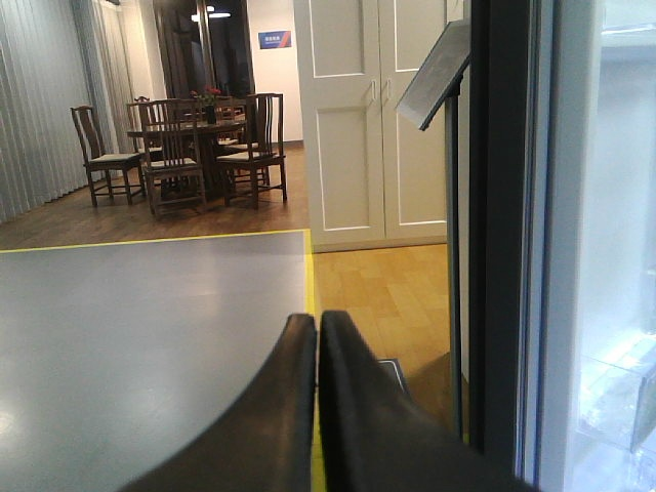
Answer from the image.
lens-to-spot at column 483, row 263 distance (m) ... 0.52
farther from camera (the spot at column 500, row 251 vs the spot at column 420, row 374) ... spot at column 420, row 374
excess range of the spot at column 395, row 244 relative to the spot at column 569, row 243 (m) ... 3.00
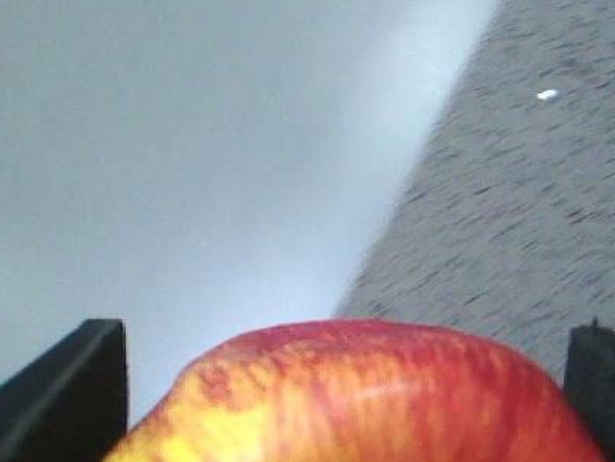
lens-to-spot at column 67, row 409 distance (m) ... 0.10
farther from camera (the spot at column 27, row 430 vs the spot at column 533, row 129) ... spot at column 533, row 129
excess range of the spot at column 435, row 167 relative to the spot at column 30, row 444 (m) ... 0.21
